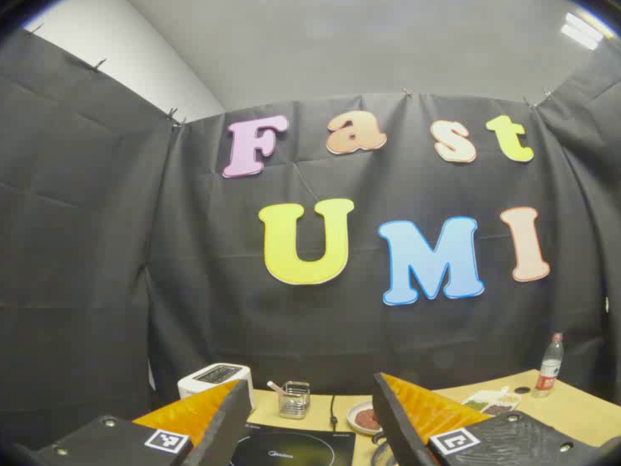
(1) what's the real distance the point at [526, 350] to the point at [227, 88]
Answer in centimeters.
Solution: 335.3
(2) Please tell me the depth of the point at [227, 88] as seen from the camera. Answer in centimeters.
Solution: 242.0
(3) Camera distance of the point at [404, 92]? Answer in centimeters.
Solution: 108.3
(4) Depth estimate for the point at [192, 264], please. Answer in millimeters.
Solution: 1021
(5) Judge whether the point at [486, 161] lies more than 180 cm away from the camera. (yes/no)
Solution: No.
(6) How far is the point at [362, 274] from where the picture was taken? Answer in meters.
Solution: 0.924
